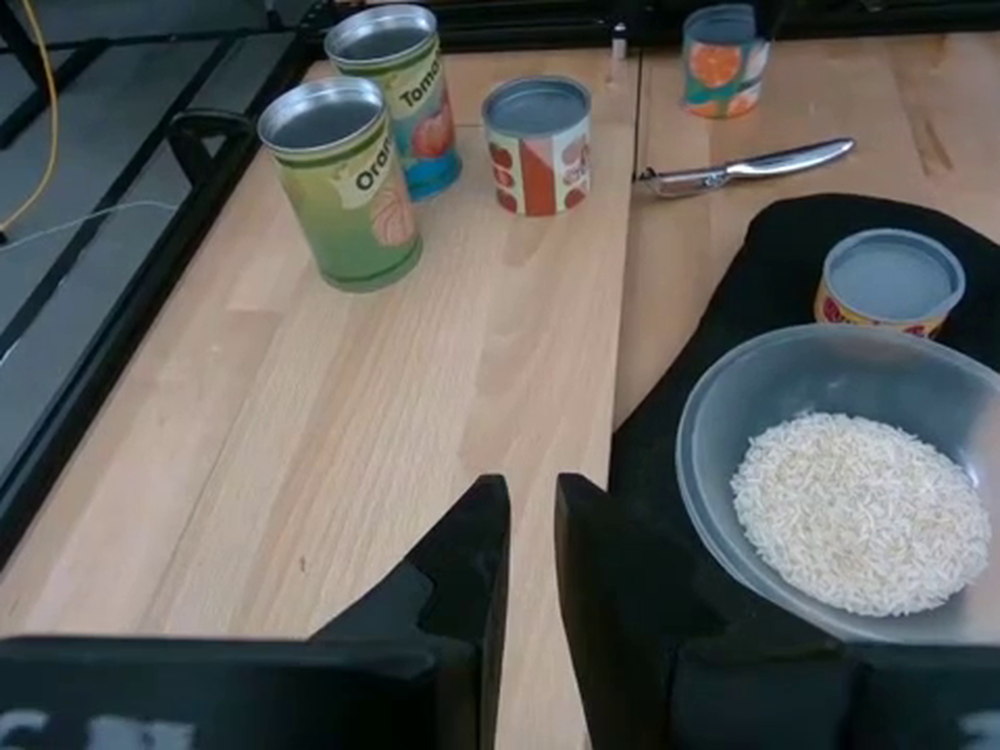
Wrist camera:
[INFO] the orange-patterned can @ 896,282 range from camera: 0.35 metres.
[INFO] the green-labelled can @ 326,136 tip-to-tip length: 0.12 metres.
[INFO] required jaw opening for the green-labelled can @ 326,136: 0.06 metres.
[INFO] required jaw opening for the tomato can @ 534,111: 0.06 metres.
